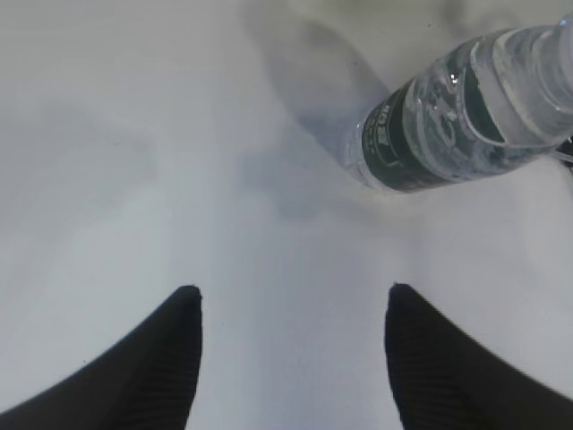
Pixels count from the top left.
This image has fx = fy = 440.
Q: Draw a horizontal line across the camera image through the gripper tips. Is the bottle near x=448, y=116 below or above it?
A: above
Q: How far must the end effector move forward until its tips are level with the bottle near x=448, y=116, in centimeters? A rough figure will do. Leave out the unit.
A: 8
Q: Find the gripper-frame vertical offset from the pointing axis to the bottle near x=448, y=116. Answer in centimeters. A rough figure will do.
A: up: 4
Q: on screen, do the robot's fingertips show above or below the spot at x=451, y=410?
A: above
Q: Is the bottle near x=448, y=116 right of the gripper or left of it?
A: right
